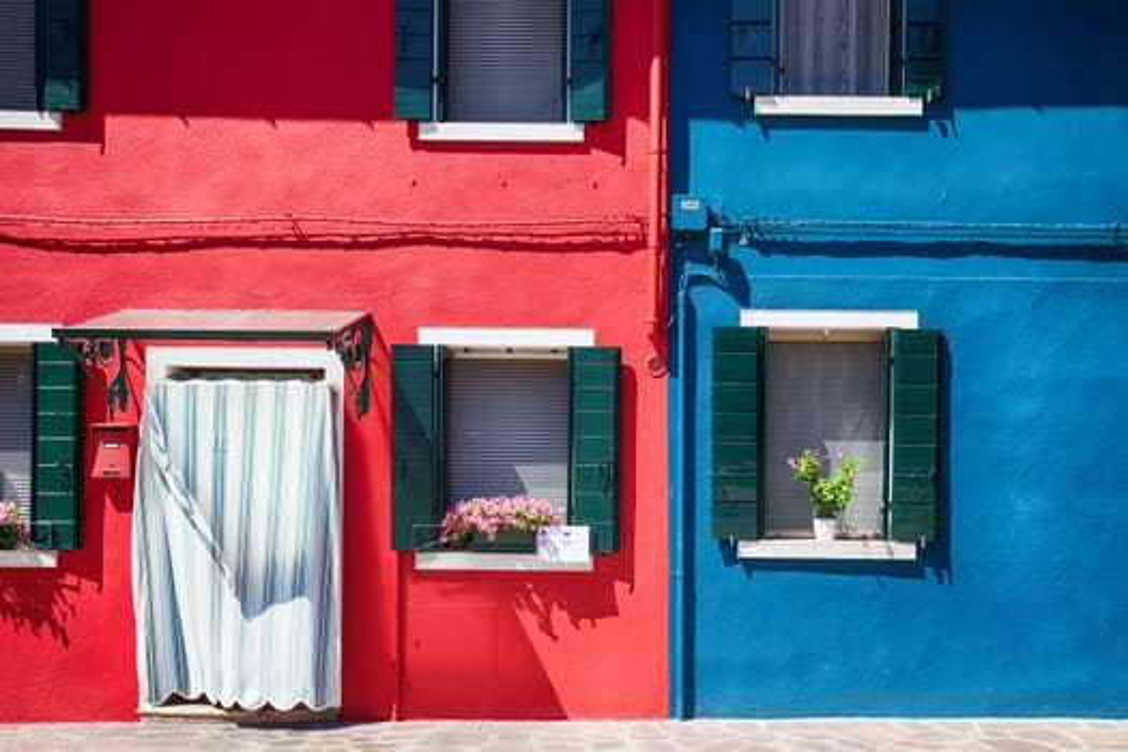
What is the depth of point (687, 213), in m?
8.055
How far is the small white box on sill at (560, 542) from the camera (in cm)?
788.3
